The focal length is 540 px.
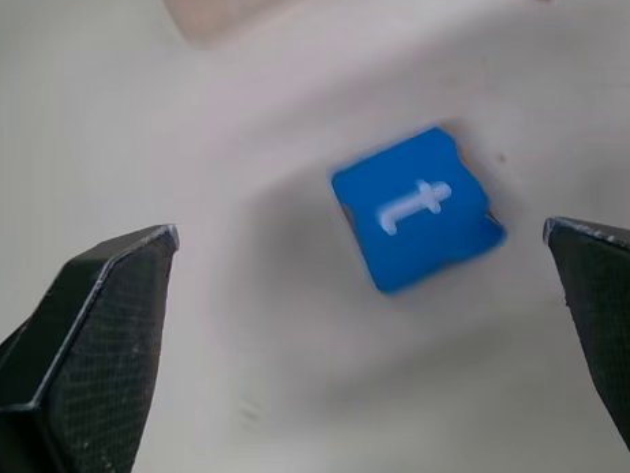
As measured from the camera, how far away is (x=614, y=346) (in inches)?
3.18

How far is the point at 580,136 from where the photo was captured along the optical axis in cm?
12.0

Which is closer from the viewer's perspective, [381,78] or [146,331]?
[146,331]

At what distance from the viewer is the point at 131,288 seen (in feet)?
0.259

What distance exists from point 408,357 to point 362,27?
0.276 feet

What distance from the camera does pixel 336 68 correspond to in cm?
13.8

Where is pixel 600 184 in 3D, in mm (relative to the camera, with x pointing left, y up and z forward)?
(-62, 11, 116)

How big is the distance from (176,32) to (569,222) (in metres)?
0.116

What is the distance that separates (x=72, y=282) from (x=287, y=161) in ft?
0.240

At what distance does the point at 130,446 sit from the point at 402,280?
0.064 meters

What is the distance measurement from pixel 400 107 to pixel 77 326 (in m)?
0.094

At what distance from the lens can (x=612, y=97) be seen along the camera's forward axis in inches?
4.73

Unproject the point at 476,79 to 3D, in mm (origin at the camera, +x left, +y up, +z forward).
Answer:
(-39, 38, 129)

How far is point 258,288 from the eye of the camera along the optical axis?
129 mm

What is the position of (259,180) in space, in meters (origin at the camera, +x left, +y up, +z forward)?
(0.014, 0.014, 0.136)

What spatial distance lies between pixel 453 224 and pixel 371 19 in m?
0.061

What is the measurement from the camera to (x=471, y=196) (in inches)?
4.64

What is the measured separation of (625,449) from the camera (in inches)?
3.12

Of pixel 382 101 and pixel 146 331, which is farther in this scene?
pixel 382 101

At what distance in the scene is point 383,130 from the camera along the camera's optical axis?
5.17 inches

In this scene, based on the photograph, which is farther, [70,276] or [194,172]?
[194,172]
